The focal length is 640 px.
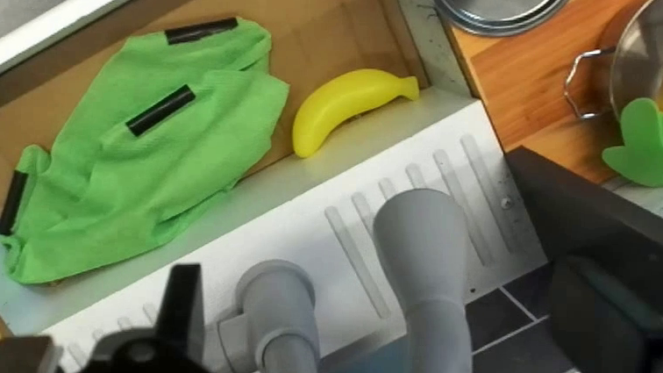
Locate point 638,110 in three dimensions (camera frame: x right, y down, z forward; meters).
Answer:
(0.161, -0.040, 0.359)

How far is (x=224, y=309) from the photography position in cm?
40.9

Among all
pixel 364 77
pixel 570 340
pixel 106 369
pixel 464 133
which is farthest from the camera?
pixel 364 77

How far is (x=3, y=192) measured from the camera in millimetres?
457

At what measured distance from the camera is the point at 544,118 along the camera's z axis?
0.402 meters

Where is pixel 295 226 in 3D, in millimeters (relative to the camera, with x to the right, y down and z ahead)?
(-23, 25, 402)

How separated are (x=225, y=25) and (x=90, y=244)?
180mm

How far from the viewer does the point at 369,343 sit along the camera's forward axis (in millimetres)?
414

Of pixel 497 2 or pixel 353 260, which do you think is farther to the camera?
pixel 353 260

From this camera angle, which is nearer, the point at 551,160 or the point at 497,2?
the point at 497,2

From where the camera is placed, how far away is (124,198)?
0.453 meters

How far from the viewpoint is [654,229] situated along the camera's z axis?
0.269 metres

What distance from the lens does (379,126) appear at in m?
0.449

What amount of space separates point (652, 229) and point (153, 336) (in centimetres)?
22.2

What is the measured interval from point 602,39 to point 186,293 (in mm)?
334

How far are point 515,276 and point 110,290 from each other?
0.265 metres

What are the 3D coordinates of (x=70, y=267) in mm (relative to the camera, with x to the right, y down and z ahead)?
(-190, 59, 453)

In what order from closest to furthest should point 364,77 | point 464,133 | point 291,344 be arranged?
1. point 291,344
2. point 464,133
3. point 364,77

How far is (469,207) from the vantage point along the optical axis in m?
0.412

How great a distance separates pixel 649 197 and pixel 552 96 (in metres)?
0.078

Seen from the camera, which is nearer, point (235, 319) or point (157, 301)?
point (235, 319)

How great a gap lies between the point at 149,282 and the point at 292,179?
11.6 cm

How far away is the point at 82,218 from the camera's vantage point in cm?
46.0
